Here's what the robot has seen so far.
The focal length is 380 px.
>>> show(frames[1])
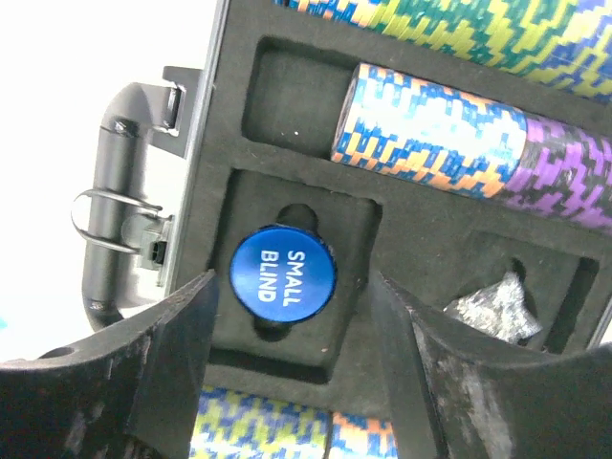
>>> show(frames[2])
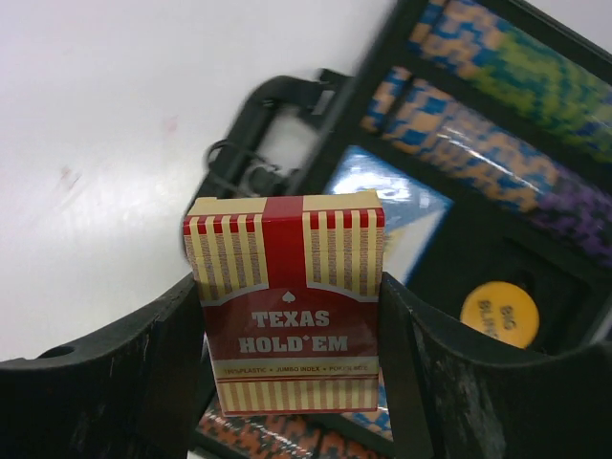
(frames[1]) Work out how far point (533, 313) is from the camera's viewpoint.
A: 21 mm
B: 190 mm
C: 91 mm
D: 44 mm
B
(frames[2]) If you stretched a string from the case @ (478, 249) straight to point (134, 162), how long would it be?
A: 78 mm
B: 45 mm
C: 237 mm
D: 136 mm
C
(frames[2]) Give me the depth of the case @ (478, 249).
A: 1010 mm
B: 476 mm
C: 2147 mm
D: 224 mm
D
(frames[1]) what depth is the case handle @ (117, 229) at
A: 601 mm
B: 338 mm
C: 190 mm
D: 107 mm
C
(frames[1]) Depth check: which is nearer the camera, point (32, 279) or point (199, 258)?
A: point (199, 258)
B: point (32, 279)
A
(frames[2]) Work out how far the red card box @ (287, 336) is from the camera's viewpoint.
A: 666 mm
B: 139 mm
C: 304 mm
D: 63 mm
B
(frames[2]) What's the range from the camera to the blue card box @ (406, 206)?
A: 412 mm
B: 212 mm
B
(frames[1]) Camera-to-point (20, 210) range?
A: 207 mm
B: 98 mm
A
